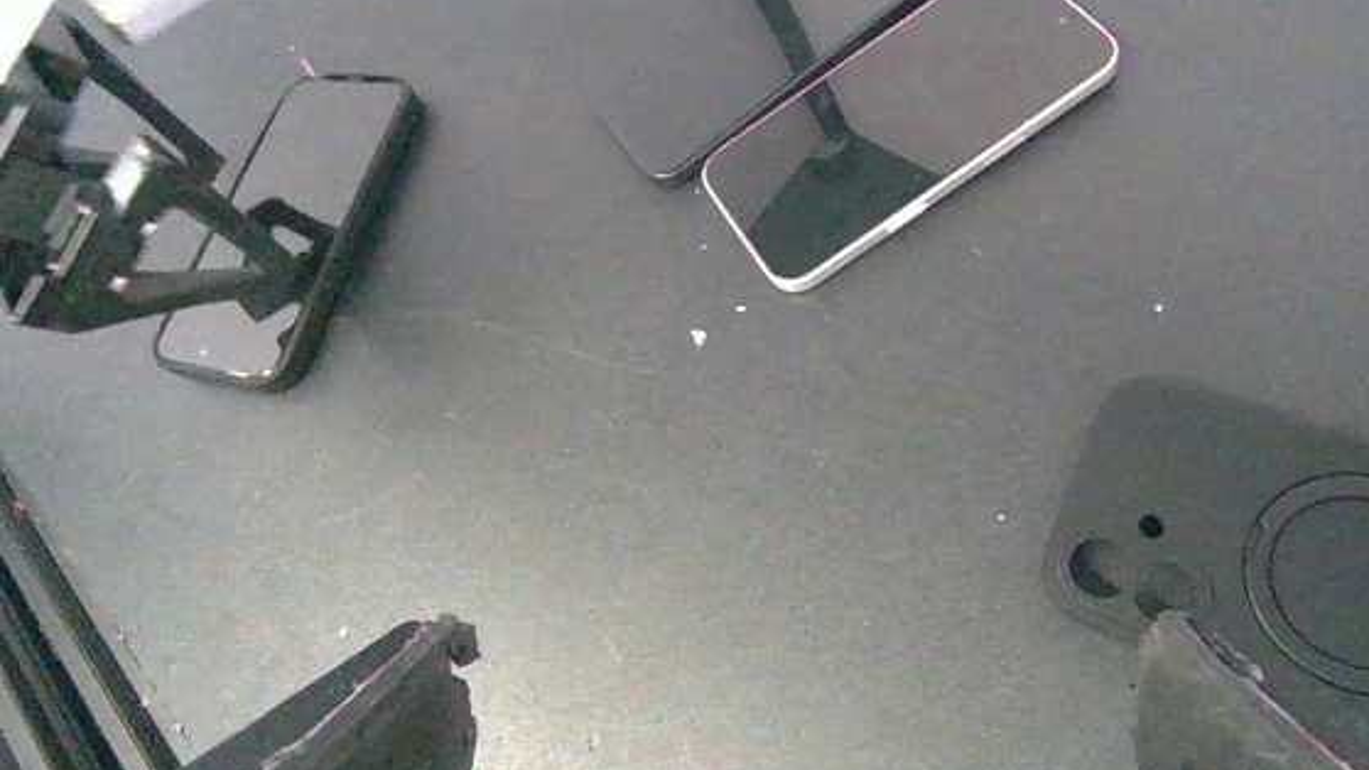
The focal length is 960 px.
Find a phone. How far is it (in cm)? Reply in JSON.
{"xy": [837, 170], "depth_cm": 34.8}
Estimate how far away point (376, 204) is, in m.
0.418
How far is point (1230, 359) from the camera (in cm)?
28.8
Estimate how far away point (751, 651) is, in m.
0.293
